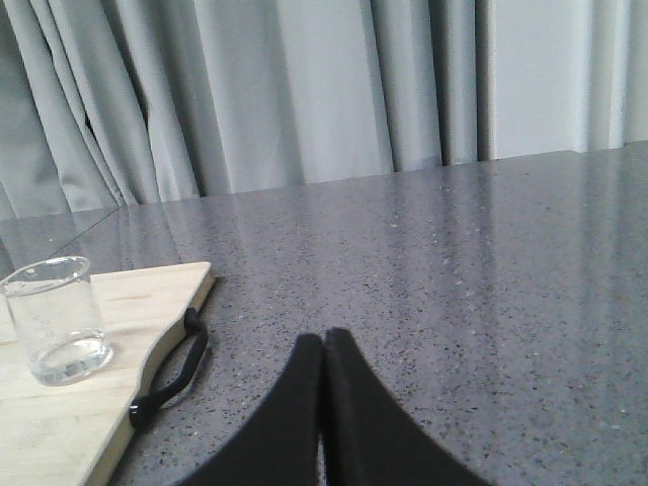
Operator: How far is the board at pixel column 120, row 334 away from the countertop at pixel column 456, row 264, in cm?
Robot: 25.6 cm
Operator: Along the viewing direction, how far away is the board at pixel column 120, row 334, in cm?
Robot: 33.1 cm
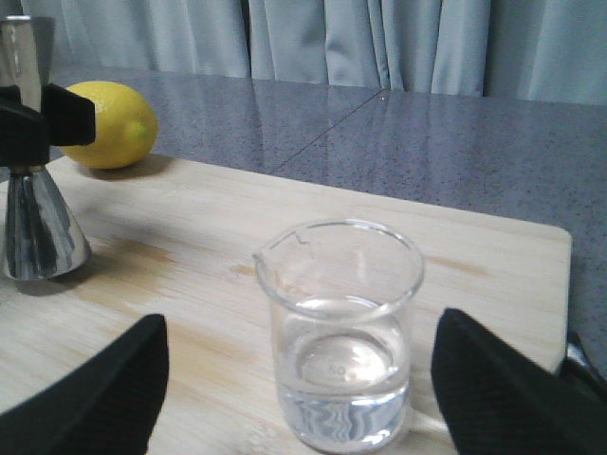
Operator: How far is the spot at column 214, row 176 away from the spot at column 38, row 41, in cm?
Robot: 15.7 cm
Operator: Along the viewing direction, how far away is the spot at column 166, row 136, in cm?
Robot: 46.8 cm
